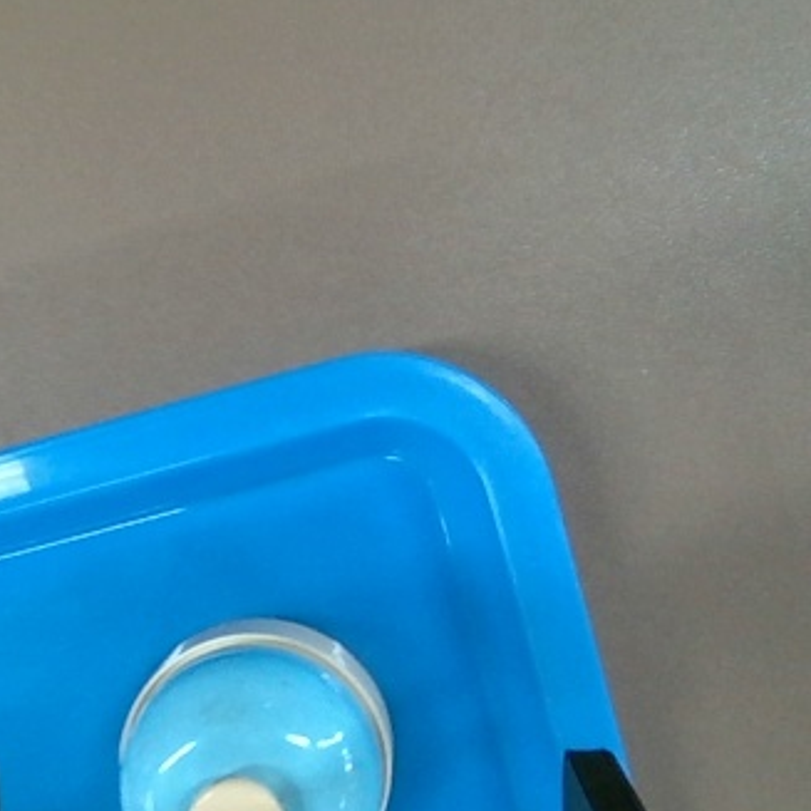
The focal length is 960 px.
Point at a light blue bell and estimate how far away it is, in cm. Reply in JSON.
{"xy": [254, 762], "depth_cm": 19.8}
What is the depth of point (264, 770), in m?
0.198
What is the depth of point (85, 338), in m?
0.236
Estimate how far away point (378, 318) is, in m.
0.232
